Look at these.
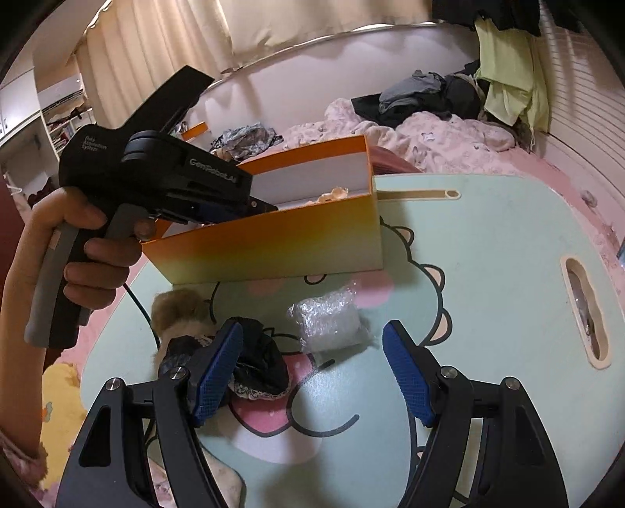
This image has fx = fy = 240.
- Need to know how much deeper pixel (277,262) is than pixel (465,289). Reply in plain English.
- Pixel (277,262) is 2.0 inches farther back.
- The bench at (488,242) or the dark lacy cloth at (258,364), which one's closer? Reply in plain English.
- Going with the dark lacy cloth.
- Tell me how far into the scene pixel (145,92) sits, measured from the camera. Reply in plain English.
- Estimated at 45.0 inches.
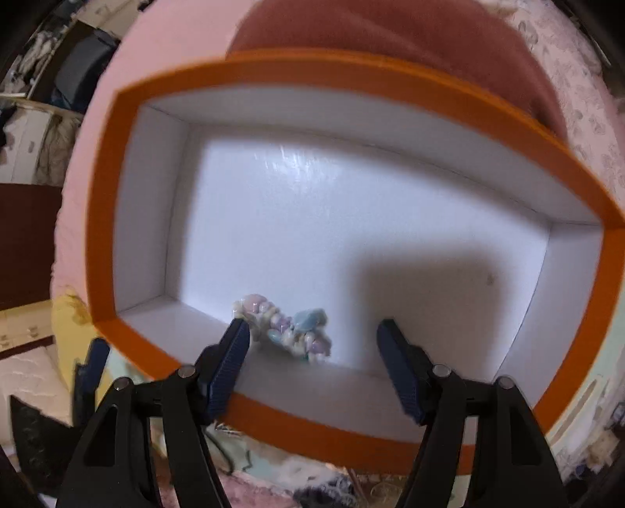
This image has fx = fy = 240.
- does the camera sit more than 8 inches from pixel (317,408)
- No
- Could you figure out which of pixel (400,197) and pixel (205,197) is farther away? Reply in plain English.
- Pixel (205,197) lies farther out.
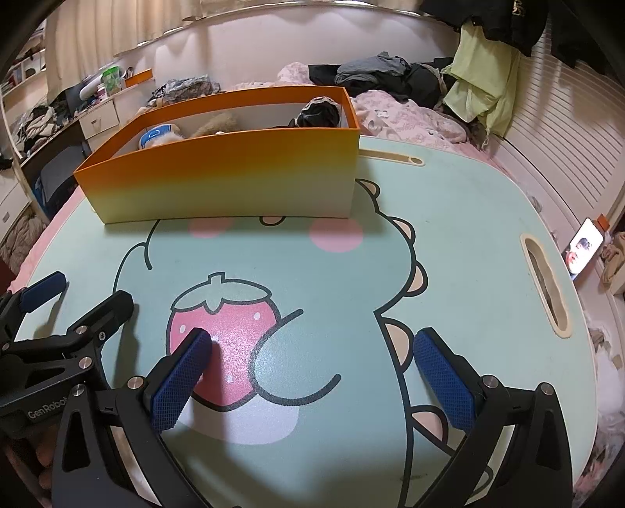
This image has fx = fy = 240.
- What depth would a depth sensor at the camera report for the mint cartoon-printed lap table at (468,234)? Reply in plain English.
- Close to 6.3 inches.
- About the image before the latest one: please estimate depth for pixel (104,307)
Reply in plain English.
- About 3.8 inches.
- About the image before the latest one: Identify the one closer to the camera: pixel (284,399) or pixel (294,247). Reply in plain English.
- The nearer one is pixel (284,399).
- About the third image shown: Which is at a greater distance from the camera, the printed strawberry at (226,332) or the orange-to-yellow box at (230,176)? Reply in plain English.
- The orange-to-yellow box is the more distant one.
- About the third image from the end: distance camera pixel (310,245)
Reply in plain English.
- About 6.7 inches from the camera.
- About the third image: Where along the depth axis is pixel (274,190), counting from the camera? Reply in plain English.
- Looks like 5.7 inches.
